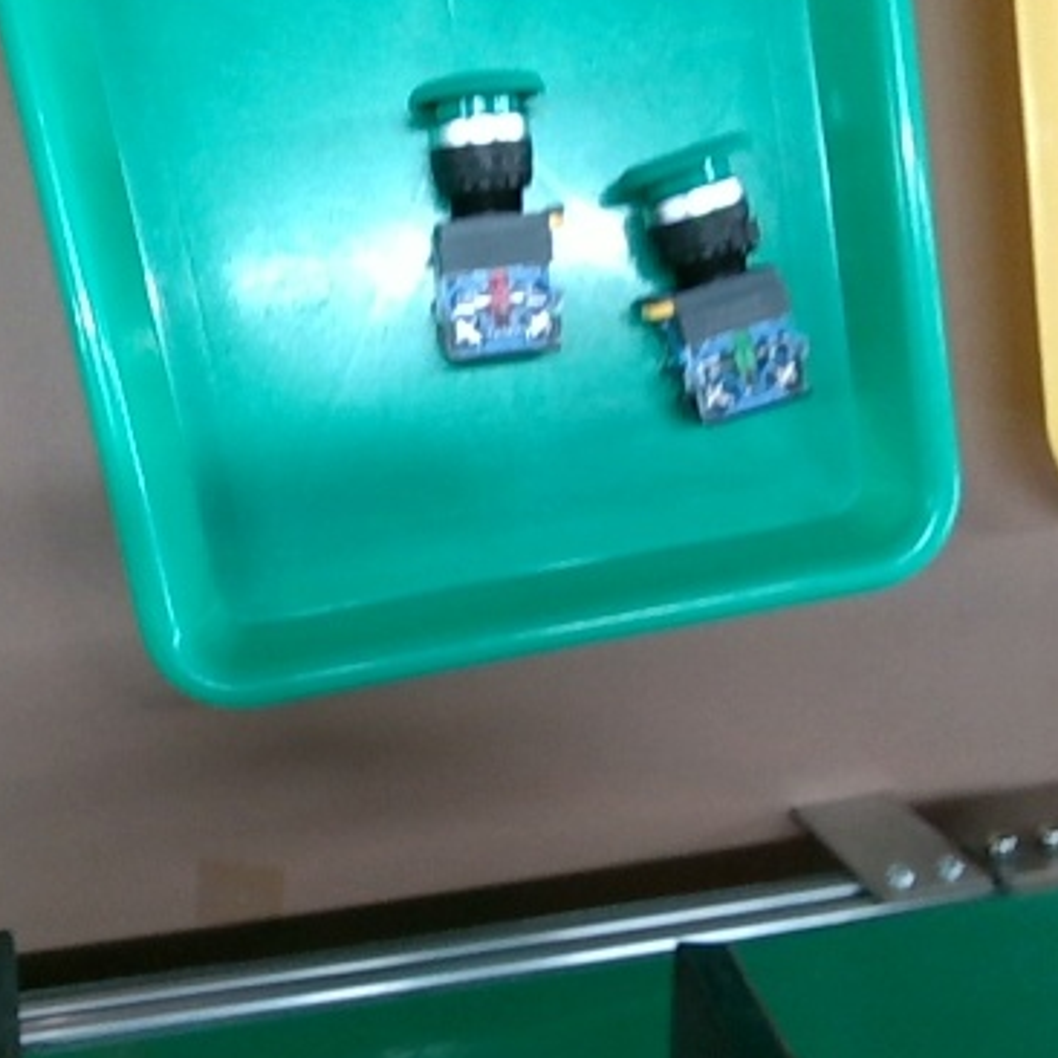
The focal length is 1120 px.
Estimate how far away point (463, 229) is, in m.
0.32
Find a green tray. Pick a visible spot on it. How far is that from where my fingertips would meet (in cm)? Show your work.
Where the fingertips would meet: pixel (355, 969), depth: about 16.4 cm
Green tray: pixel (250, 443), depth: about 35.5 cm
Forward = object depth - fingertip depth = 35.5 - 16.4 = 19.1 cm
Right of the fingertips: about -4.6 cm
Down from the fingertips: about -9.7 cm
Total distance = sqrt(forward^2 + right^2 + down^2) = sqrt(19.1^2 + (-4.6)^2 + (-9.7)^2) = 21.9 cm
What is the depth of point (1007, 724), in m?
0.38
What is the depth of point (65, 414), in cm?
35.1
